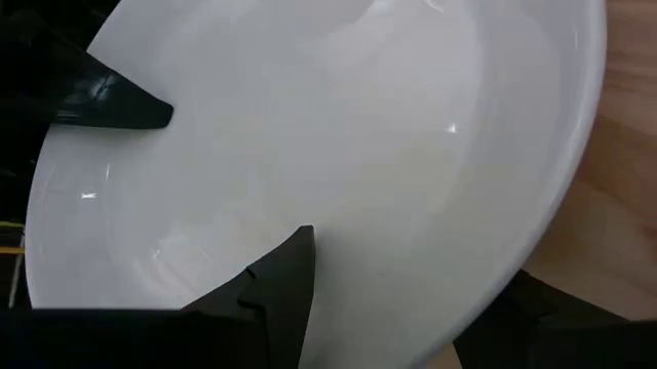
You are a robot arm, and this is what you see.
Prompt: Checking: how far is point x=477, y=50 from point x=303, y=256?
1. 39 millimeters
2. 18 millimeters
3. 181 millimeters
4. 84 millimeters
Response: 4.

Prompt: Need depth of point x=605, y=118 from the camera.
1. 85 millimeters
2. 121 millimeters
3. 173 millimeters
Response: 1.

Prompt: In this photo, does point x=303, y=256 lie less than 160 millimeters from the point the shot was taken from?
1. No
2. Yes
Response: 2.

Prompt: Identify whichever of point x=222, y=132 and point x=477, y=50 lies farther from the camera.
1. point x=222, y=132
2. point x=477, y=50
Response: 1.

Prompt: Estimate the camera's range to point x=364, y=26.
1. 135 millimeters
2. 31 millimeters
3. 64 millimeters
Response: 1.

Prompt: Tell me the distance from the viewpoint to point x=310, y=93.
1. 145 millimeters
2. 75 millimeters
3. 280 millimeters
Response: 1.

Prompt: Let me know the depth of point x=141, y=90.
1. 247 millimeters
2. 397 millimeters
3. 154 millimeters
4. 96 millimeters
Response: 3.

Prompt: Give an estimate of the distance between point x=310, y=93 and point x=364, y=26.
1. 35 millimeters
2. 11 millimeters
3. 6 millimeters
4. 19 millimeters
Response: 1.

